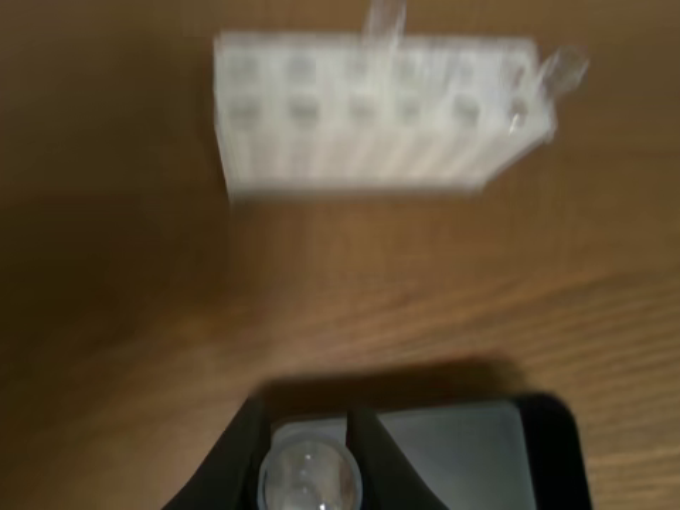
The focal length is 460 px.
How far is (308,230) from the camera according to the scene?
0.323 meters

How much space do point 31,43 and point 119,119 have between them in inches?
3.59

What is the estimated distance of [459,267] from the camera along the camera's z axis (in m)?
0.337

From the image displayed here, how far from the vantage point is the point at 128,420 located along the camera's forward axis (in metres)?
0.271

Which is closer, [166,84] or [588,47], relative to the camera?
[166,84]

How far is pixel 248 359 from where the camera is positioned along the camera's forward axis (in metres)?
0.294

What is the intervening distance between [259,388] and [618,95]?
1.239ft

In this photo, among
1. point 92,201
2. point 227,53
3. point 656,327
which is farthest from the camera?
point 656,327

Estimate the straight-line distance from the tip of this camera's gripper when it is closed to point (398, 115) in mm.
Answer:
199

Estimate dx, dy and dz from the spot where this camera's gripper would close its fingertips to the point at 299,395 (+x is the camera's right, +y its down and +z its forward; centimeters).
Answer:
(-2.0, 5.5, 19.7)

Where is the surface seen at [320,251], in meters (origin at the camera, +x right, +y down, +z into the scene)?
(-0.014, -0.002, 0.321)

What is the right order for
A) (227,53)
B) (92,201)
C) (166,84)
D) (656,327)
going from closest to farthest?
(227,53) < (92,201) < (166,84) < (656,327)

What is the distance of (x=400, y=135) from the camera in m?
0.255

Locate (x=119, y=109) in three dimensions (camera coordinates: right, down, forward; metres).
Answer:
(-0.160, -0.105, 0.320)

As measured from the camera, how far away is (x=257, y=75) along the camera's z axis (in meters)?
0.245

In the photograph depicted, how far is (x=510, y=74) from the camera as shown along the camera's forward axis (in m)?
0.275

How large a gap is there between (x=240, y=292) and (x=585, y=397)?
9.85 inches

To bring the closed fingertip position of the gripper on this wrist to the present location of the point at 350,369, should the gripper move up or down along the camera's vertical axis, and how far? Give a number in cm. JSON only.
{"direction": "down", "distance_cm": 3.9}

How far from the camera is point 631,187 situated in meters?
0.380

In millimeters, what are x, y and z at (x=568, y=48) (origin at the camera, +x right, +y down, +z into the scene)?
(195, -177, 405)

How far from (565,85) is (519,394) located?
0.842ft

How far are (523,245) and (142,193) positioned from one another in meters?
0.278

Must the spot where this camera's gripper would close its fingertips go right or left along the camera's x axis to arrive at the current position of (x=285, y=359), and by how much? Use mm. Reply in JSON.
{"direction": "left", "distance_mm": 29}

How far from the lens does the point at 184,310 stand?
0.294 metres

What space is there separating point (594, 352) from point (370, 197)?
0.638 feet

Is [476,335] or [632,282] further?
[632,282]

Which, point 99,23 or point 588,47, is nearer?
point 99,23
